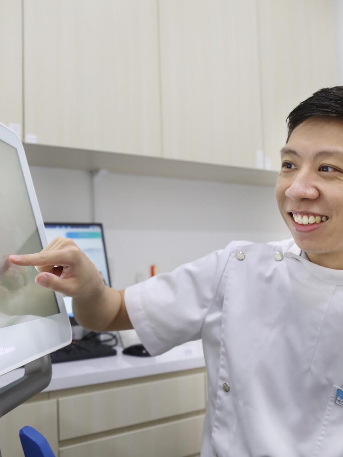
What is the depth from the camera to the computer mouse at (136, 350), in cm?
137.4
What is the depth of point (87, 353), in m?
1.329
